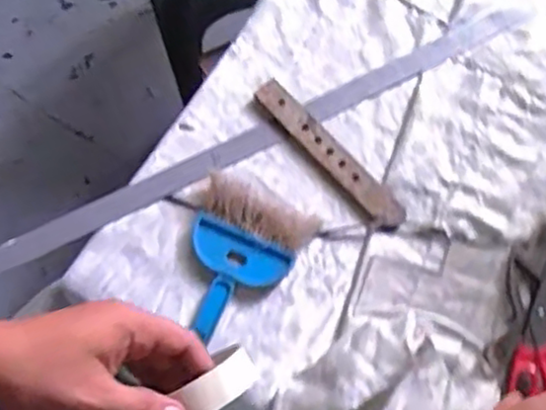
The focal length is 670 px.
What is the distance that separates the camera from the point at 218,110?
845mm

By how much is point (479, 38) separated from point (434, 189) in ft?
0.749

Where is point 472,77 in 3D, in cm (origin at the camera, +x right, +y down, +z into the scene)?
(25.9, -16.5, 84.8)

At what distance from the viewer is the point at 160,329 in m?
0.461

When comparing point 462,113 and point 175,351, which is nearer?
point 175,351

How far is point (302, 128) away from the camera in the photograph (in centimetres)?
82.3

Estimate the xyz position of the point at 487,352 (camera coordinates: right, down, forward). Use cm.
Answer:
(23.5, 16.1, 73.5)

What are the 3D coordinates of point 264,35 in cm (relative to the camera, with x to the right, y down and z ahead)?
(-1.2, -22.6, 87.7)

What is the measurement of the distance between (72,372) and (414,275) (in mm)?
455

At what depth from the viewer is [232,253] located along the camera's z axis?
78.5cm

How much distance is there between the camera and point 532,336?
2.454 feet

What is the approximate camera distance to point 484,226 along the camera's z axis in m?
0.786

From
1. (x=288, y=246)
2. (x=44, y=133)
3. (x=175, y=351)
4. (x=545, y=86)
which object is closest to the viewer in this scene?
(x=175, y=351)

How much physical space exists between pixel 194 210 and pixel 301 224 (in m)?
0.130

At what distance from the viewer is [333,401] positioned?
68.1 centimetres

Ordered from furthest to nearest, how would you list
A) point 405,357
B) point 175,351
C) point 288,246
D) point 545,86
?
point 545,86 > point 288,246 > point 405,357 > point 175,351

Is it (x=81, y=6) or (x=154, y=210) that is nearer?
(x=154, y=210)

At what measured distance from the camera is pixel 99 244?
0.799 m

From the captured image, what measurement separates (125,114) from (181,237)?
101.2 cm

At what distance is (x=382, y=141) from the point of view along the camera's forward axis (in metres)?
0.829

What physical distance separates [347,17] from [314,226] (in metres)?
0.306

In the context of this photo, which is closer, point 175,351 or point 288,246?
point 175,351

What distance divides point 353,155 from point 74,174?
3.425 feet
